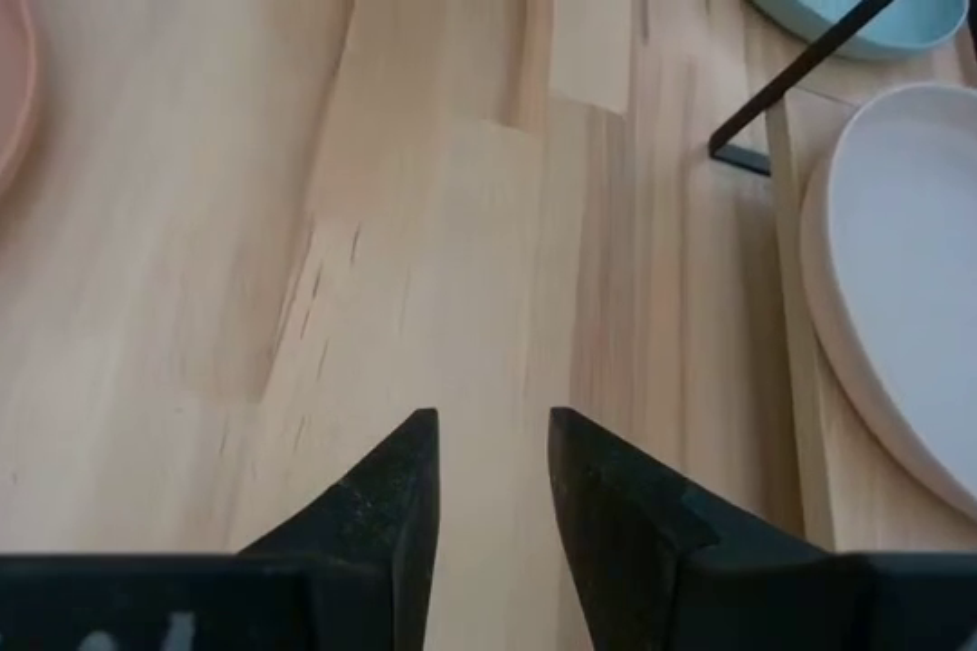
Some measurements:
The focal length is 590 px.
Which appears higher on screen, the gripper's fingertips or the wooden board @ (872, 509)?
the gripper's fingertips
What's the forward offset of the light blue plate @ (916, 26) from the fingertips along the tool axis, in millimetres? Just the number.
300
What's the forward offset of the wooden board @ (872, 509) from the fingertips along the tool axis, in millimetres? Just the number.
67
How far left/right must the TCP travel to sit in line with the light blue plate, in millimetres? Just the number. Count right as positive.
274
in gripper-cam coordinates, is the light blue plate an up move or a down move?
up
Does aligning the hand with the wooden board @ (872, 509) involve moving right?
yes
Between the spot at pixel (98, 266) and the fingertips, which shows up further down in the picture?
the fingertips
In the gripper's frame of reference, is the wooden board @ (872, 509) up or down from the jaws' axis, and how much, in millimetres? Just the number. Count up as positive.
-70
